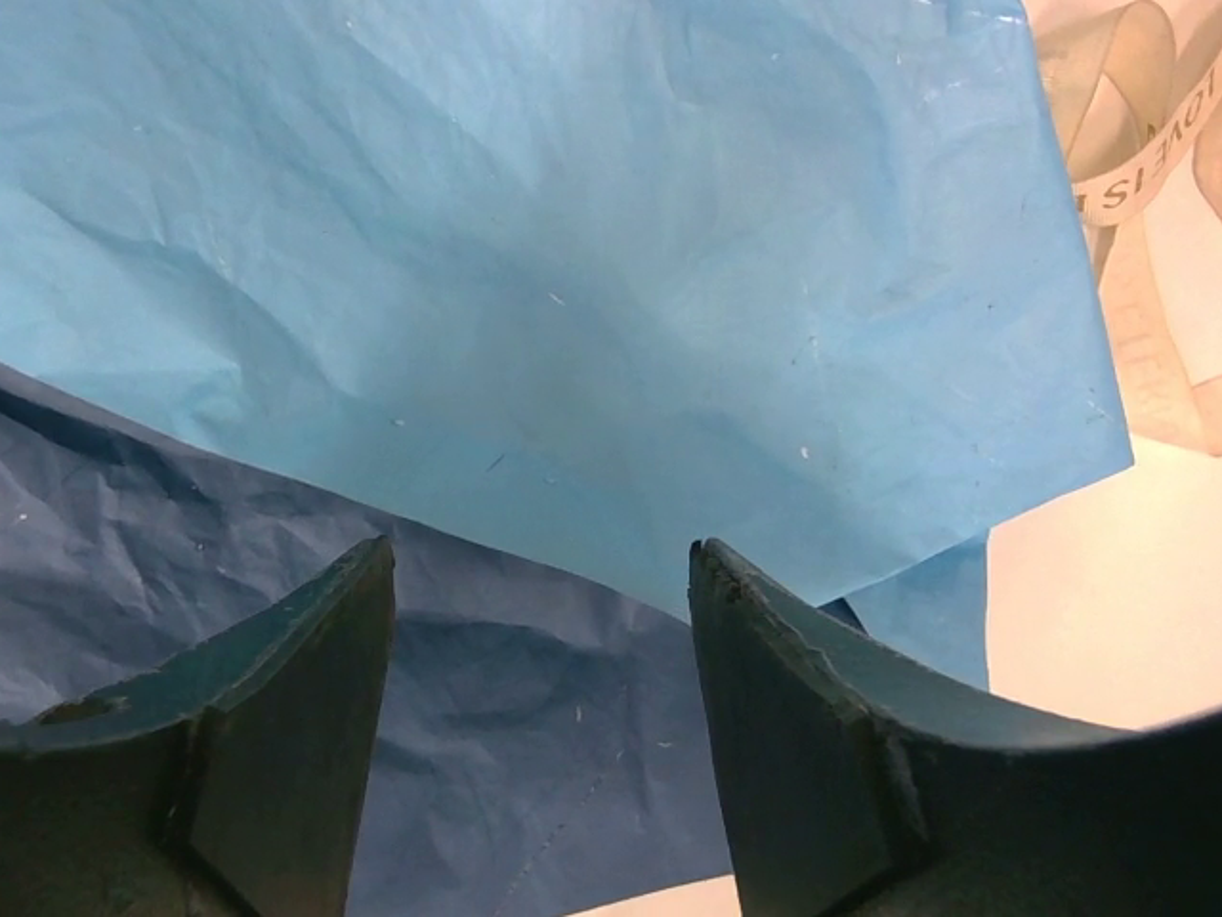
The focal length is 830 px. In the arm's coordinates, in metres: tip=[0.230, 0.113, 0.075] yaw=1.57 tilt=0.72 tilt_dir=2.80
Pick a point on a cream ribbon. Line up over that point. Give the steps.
Cream ribbon: pixel (1217, 104)
Where the gripper would land: (499, 509)
Error right in the image ≈ 0.235 m
Error up in the image ≈ 0.102 m
Image right, in the arm's axes = (cos(yaw), sin(yaw)) = (cos(1.57), sin(1.57)) = (0.001, 1.000)
Image up, in the arm's axes = (-sin(yaw), cos(yaw)) = (-1.000, 0.001)
Move = error right × image right + error up × image up = 0.235 × (0.001, 1.000) + 0.102 × (-1.000, 0.001) = (-0.102, 0.235) m
Target = tip + move = (0.230, 0.113) + (-0.102, 0.235) = (0.128, 0.348) m
Distance to move = √((-0.102)² + 0.235²) = 0.256 m
Already lined up (within 0.02 m)? 0.256 ≥ 0.02, so no
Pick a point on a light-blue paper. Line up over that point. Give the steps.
Light-blue paper: pixel (604, 276)
Where the gripper would land: (499, 509)
Error right in the image ≈ 0.027 m
Error up in the image ≈ 0.049 m
Image right, in the arm's axes = (cos(yaw), sin(yaw)) = (cos(1.57), sin(1.57)) = (0.001, 1.000)
Image up, in the arm's axes = (-sin(yaw), cos(yaw)) = (-1.000, 0.001)
Move = error right × image right + error up × image up = 0.027 × (0.001, 1.000) + 0.049 × (-1.000, 0.001) = (-0.049, 0.027) m
Target = tip + move = (0.230, 0.113) + (-0.049, 0.027) = (0.181, 0.140) m
Distance to move = √((-0.049)² + 0.027²) = 0.056 m
Already lined up (within 0.02 m)? 0.056 ≥ 0.02, so no
